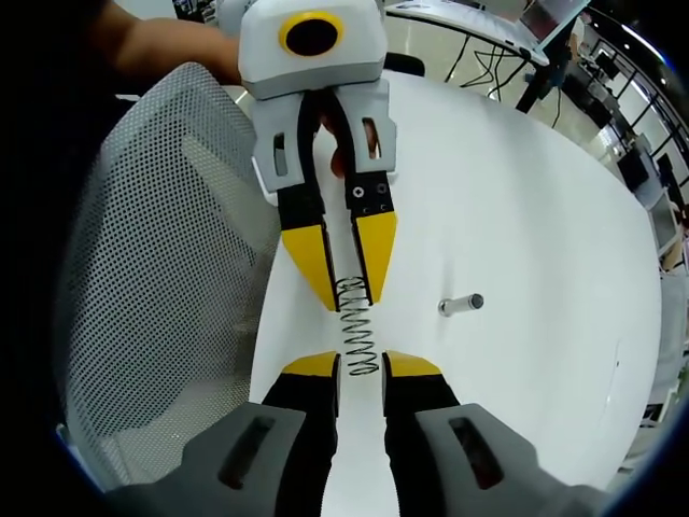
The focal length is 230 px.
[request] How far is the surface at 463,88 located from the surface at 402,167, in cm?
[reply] About 27.4 centimeters apart.
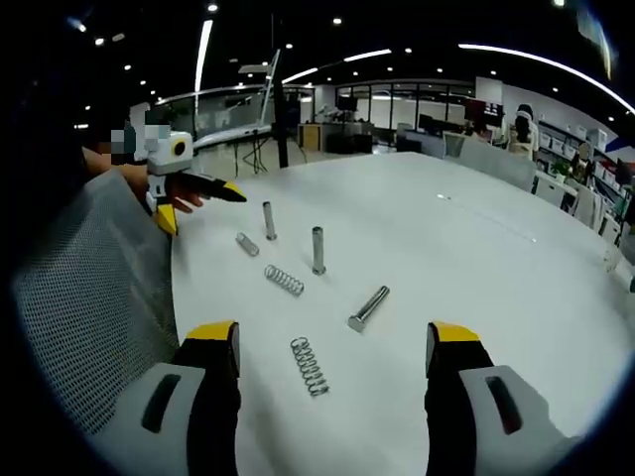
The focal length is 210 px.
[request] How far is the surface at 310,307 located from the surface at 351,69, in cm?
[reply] About 639.0 centimeters apart.
